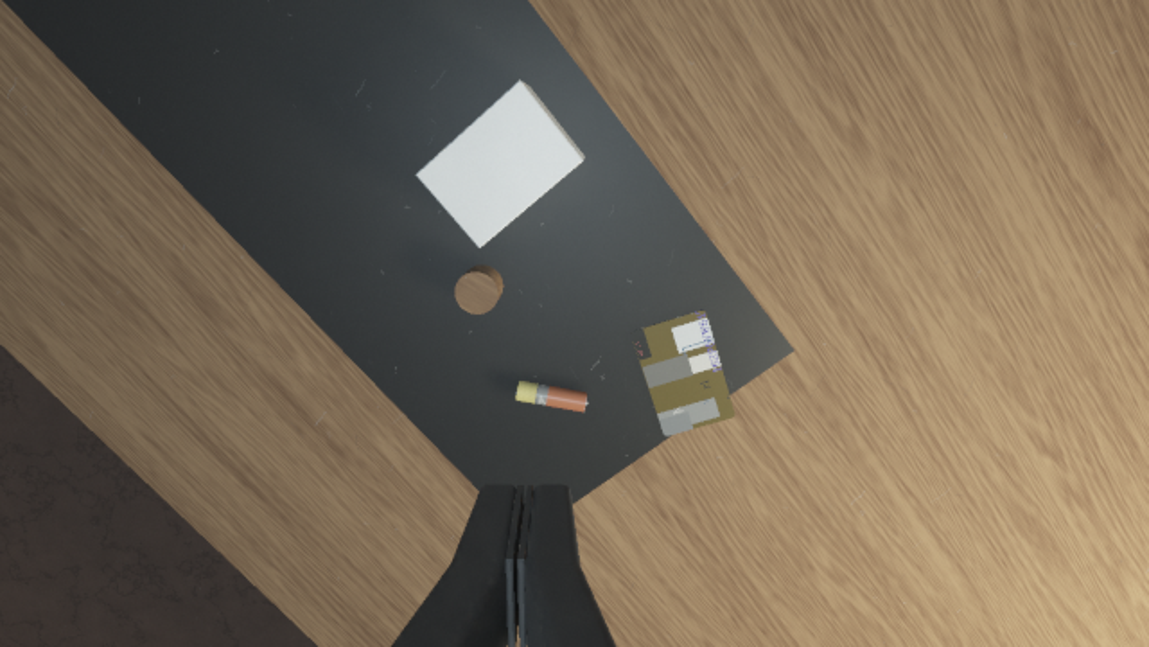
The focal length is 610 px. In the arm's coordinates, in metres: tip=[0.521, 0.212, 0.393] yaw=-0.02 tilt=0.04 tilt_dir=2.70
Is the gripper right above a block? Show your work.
Block: at (501, 164)
Going straight down, the gripper lands at: (574, 258)
Gap right in the image: about -0.039 m
Gap up in the image: about 0.064 m
Image right, in the arm's axes = (cos(yaw), sin(yaw)) = (cos(-0.02), sin(-0.02)) = (1.000, -0.020)
Image up, in the arm's axes = (-sin(yaw), cos(yaw)) = (0.020, 1.000)
Move = gap right * image right + gap up * image up = -0.039 * (1.000, -0.020) + 0.064 * (0.020, 1.000) = (-0.038, 0.065) m
Target = tip + move = (0.521, 0.212) + (-0.038, 0.065) = (0.483, 0.277) m
Distance to move = sqrt((-0.038)^2 + 0.065^2) = 0.075 m
Lined up (within 0.02 m)? 0.075 >= 0.02, so no
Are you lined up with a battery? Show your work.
Battery: at (552, 396)
Going straight down, the gripper lands at: (574, 258)
Gap right in the image: about -0.014 m
Gap up in the image: about -0.096 m
Image right, in the arm's axes = (cos(yaw), sin(yaw)) = (cos(-0.02), sin(-0.02)) = (1.000, -0.020)
Image up, in the arm's axes = (-sin(yaw), cos(yaw)) = (0.020, 1.000)
Move = gap right * image right + gap up * image up = -0.014 * (1.000, -0.020) + (-0.096) * (0.020, 1.000) = (-0.016, -0.096) m
Target = tip + move = (0.521, 0.212) + (-0.016, -0.096) = (0.505, 0.116) m
Distance to move = sqrt((-0.016)^2 + (-0.096)^2) = 0.097 m
Lined up (within 0.02 m)? 0.097 >= 0.02, so no
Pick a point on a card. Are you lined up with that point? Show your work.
Card: at (683, 372)
Going straight down, the gripper lands at: (574, 258)
Gap right in the image: about 0.079 m
Gap up in the image: about -0.082 m
Image right, in the arm's axes = (cos(yaw), sin(yaw)) = (cos(-0.02), sin(-0.02)) = (1.000, -0.020)
Image up, in the arm's axes = (-sin(yaw), cos(yaw)) = (0.020, 1.000)
Move = gap right * image right + gap up * image up = 0.079 * (1.000, -0.020) + (-0.082) * (0.020, 1.000) = (0.077, -0.084) m
Target = tip + move = (0.521, 0.212) + (0.077, -0.084) = (0.598, 0.128) m
Distance to move = sqrt(0.077^2 + (-0.084)^2) = 0.114 m
Lined up (within 0.02 m)? 0.114 >= 0.02, so no
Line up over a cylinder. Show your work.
Cylinder: at (478, 290)
Going straight down, the gripper lands at: (574, 258)
Gap right in the image: about -0.062 m
Gap up in the image: about -0.017 m
Image right, in the arm's axes = (cos(yaw), sin(yaw)) = (cos(-0.02), sin(-0.02)) = (1.000, -0.020)
Image up, in the arm's axes = (-sin(yaw), cos(yaw)) = (0.020, 1.000)
Move = gap right * image right + gap up * image up = -0.062 * (1.000, -0.020) + (-0.017) * (0.020, 1.000) = (-0.062, -0.016) m
Target = tip + move = (0.521, 0.212) + (-0.062, -0.016) = (0.459, 0.196) m
Distance to move = sqrt((-0.062)^2 + (-0.016)^2) = 0.064 m
Lined up before moving (within 0.02 m)? 0.064 >= 0.02, so no
